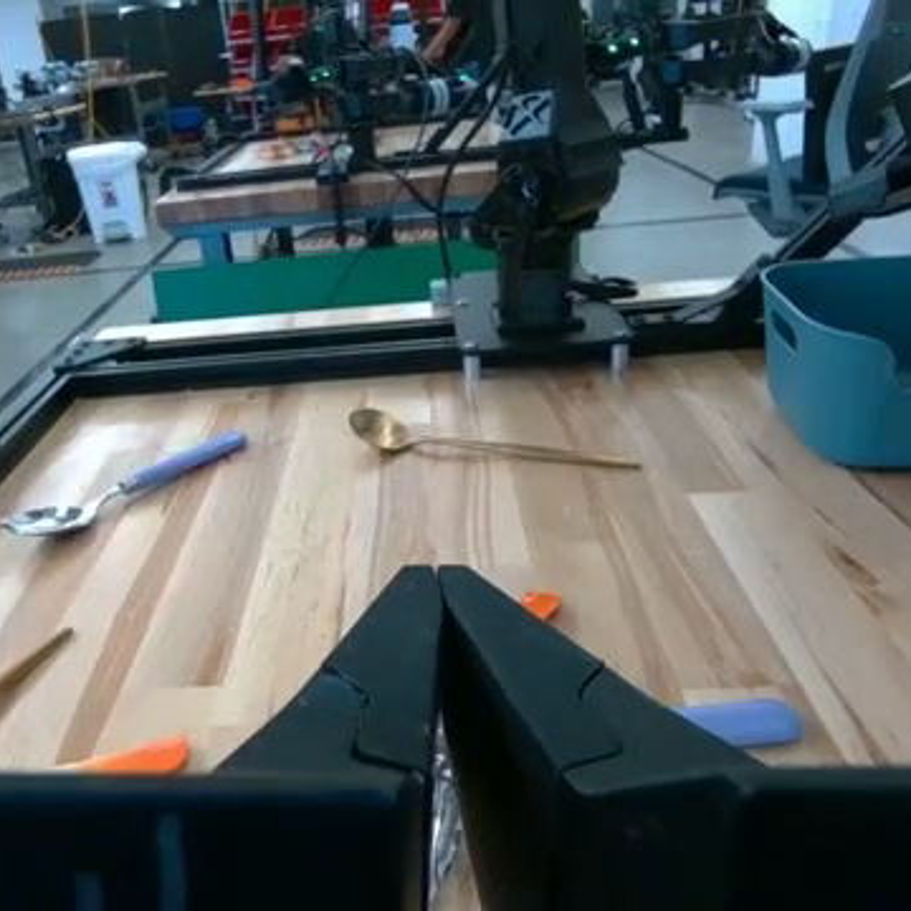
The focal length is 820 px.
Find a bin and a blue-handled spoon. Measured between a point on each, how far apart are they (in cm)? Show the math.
Bin: at (102, 163), depth ≈ 496.9 cm
Blue-handled spoon: at (59, 520), depth ≈ 45.8 cm
Difference in the image plane ≈ 233.9 cm
Depth difference = 496.9 − 45.8 = 451.1 cm
Straight-line distance = √(difference in the image plane² + depth difference²) = √(233.9² + 451.1²) = 508.1 cm
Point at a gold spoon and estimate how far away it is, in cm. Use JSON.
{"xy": [378, 428], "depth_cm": 52.0}
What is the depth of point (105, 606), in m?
0.397
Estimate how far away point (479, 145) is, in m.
1.597
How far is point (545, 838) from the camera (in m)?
0.063
